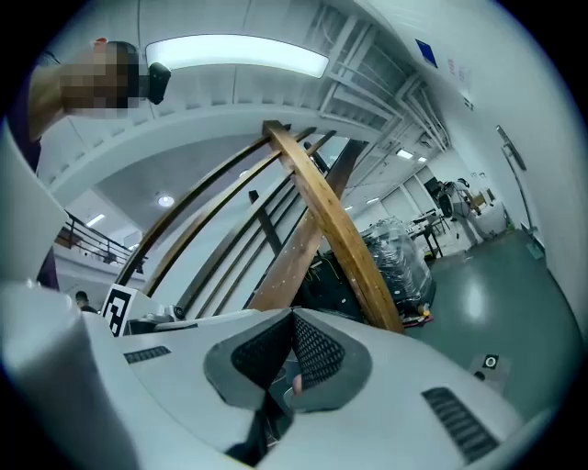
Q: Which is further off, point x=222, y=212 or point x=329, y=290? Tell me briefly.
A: Point x=222, y=212 is further away.
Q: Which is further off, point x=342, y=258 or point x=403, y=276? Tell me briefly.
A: Point x=403, y=276 is further away.
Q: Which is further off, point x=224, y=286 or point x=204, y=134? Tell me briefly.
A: Point x=224, y=286 is further away.
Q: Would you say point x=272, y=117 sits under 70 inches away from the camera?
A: yes
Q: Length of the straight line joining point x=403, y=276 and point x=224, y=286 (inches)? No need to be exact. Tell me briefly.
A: ~80 inches
